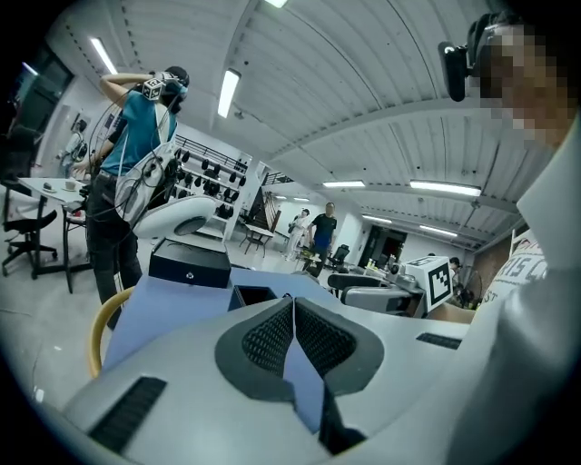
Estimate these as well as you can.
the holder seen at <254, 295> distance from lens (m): 0.28
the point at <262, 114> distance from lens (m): 2.13
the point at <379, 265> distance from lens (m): 3.61
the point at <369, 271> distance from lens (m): 2.93
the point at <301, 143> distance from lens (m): 2.58
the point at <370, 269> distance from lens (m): 2.91
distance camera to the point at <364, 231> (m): 4.60
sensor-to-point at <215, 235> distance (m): 3.15
